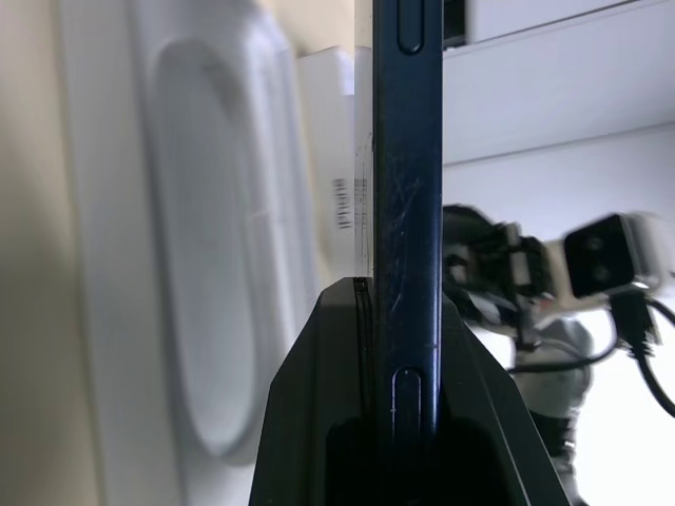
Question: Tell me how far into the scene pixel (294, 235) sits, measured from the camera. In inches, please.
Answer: It's 8.8 inches away.

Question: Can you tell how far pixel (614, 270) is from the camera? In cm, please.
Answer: I'd say 22.0 centimeters.

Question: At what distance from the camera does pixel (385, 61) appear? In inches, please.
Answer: The depth is 2.3 inches.

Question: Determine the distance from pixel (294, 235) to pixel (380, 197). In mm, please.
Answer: It's about 168 millimeters.

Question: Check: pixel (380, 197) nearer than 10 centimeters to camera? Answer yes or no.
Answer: Yes

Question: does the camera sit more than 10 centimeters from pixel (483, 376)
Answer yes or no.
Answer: No

